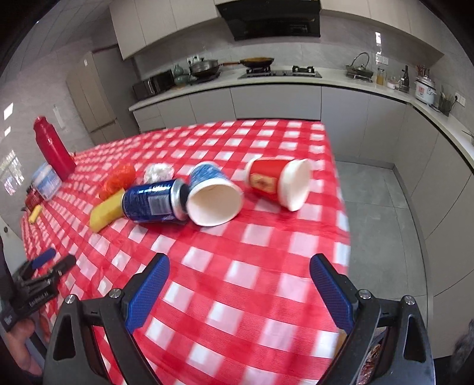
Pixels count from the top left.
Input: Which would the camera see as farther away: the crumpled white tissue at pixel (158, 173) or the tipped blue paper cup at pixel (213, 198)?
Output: The crumpled white tissue.
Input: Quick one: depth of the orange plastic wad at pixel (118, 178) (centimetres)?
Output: 32.7 cm.
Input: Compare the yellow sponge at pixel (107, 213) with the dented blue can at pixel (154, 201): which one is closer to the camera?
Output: The dented blue can.
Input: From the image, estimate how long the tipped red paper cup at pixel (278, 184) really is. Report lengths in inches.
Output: 3.6 in.
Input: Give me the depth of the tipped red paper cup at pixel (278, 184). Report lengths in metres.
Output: 0.220 m.
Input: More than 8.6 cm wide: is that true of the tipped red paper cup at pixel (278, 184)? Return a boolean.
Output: False
